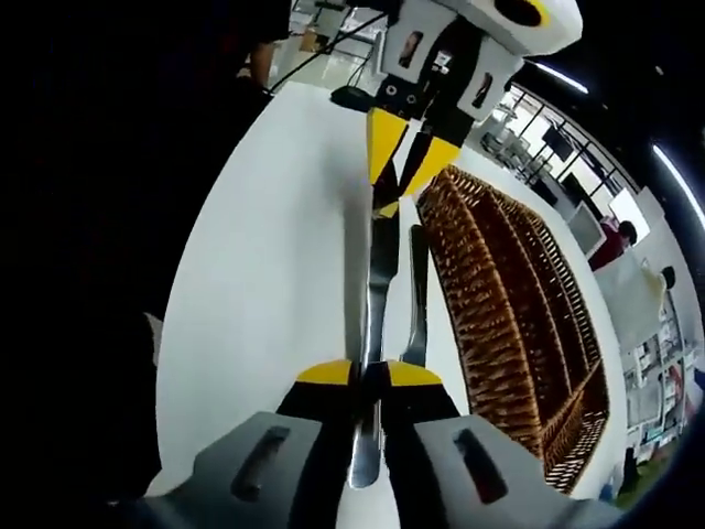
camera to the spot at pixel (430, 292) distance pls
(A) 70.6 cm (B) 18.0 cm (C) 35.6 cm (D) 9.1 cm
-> B
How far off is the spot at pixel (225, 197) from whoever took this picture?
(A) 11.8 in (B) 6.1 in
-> B
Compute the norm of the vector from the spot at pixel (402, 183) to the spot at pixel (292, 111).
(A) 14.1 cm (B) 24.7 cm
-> B
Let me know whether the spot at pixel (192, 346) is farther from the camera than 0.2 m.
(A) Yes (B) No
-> B
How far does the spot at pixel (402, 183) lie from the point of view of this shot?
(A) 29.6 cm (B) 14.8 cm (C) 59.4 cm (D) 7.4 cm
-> B
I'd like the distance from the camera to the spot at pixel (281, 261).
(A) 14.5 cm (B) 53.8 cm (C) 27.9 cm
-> A
